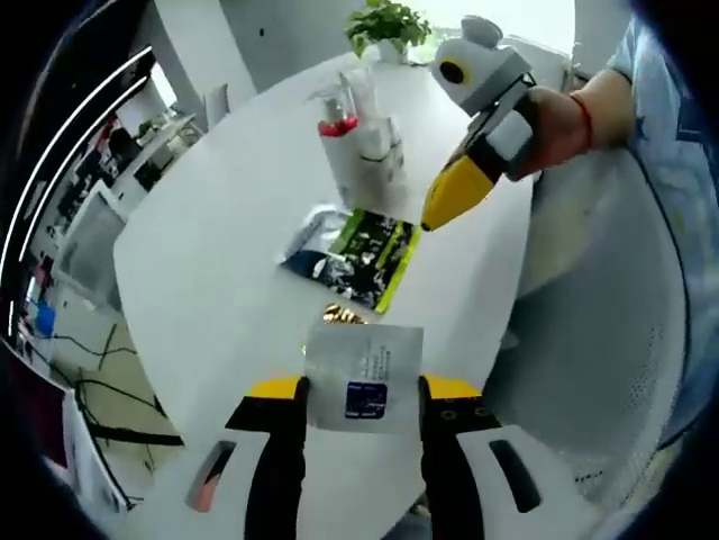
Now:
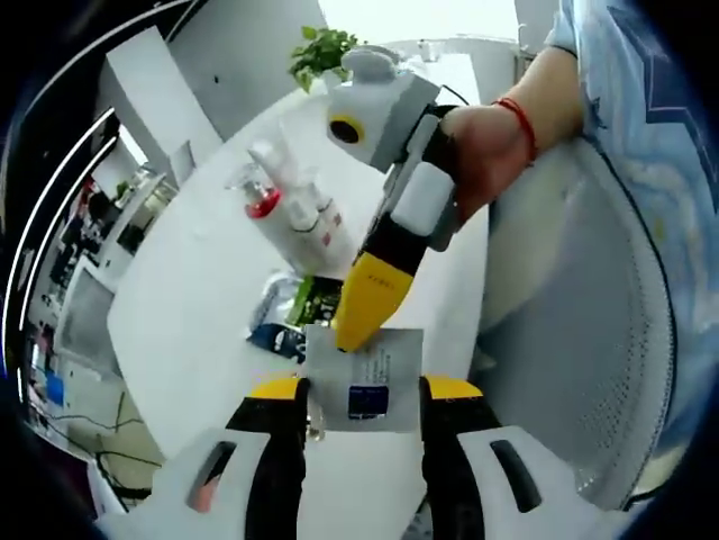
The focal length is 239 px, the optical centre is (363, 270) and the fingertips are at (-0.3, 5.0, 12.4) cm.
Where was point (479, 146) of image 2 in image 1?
[554, 119]
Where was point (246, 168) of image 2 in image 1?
[334, 86]
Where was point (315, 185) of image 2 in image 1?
[391, 121]
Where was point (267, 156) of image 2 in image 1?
[356, 83]
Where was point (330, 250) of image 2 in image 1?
[391, 186]
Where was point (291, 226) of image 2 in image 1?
[361, 154]
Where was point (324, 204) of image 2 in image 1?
[396, 140]
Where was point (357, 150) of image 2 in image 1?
[457, 90]
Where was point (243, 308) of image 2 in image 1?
[279, 236]
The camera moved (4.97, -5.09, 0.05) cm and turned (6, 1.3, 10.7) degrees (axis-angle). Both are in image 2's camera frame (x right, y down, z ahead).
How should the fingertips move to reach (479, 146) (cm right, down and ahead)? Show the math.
In image 1: (554, 119)
Lens distortion: too large to triangulate
Depth ≈ 13.2 cm
Right of the camera ≈ 7.8 cm
Down from the camera ≈ -8.3 cm
Offset = (right, down, depth) - fingertips = (7.8, -8.3, 13.2) - (-0.3, 5.0, 12.4) = (8.1, -13.3, 0.8) cm
Between the fingers? no
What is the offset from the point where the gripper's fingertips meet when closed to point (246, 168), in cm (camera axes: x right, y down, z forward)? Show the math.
In image 1: (334, 86)
Lens distortion: too large to triangulate
Depth ≈ 20.7 cm
Right of the camera ≈ -12.0 cm
Down from the camera ≈ -10.4 cm
Offset = (right, down, depth) - fingertips = (-12.0, -10.4, 20.7) - (-0.3, 5.0, 12.4) = (-11.7, -15.4, 8.3) cm
Between the fingers? no
